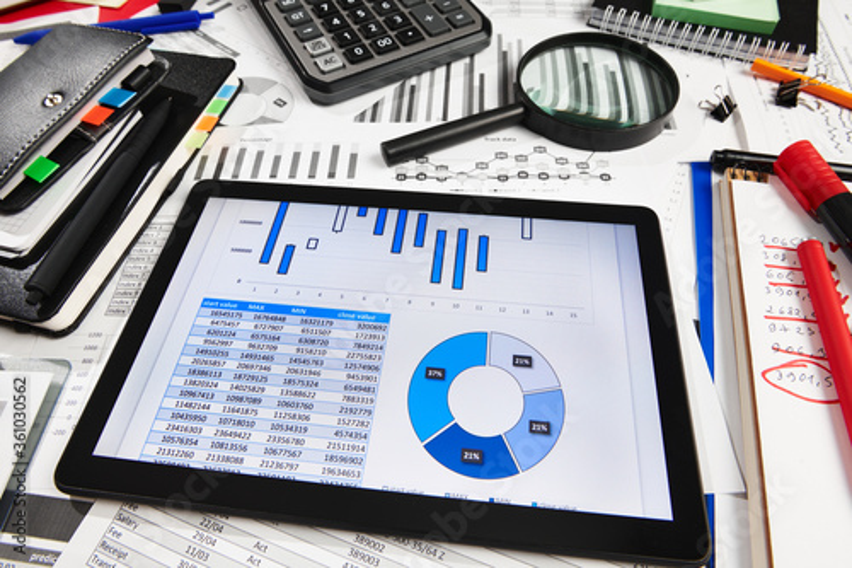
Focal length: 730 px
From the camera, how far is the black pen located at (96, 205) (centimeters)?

It's roughly 33.8 cm from the lens.

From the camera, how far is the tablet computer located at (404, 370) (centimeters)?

It's roughly 30.4 cm from the lens.

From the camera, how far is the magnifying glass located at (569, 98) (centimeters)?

It's roughly 39.2 cm from the lens.

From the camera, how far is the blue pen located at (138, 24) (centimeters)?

It's roughly 45.3 cm from the lens.

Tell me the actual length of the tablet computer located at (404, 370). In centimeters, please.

around 23.6 cm

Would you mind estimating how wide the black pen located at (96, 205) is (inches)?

It's about 0.4 in across.

